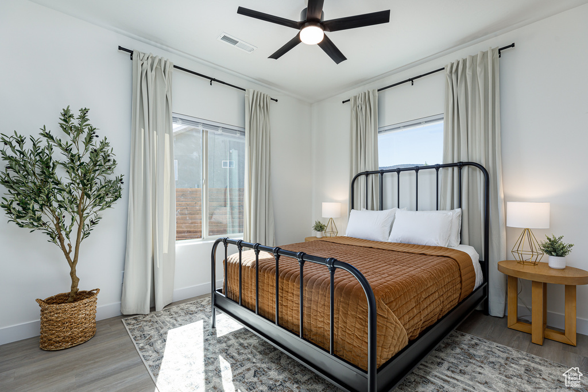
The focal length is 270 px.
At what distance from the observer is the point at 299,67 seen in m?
3.50

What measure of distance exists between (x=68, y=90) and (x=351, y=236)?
3330mm

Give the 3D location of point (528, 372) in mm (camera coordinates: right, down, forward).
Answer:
(1546, 1162, 1776)

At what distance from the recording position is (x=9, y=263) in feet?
7.23

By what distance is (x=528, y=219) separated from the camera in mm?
2299

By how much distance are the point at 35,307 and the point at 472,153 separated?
14.5 feet

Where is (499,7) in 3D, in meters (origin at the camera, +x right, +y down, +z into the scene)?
(1.83, -1.68, 2.40)

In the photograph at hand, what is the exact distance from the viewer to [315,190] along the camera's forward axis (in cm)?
471

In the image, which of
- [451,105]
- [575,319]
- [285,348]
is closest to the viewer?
[285,348]

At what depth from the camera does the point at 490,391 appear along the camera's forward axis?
5.23 ft

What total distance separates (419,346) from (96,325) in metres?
2.77

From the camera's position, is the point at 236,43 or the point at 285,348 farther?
the point at 236,43

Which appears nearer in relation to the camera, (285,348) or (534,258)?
(285,348)

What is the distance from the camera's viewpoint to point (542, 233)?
2537mm

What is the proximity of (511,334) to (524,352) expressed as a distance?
12.3 inches

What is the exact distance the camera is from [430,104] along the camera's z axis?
3.31 meters

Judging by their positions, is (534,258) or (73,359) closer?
(73,359)

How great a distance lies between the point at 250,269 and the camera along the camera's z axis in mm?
2090

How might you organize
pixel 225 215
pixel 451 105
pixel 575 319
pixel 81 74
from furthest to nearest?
pixel 225 215 > pixel 451 105 > pixel 81 74 > pixel 575 319

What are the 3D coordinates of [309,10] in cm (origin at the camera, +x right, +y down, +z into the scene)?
(12, -140, 204)

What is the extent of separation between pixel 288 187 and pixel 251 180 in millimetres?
802

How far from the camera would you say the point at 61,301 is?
2311 millimetres

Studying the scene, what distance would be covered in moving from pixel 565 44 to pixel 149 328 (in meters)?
4.58
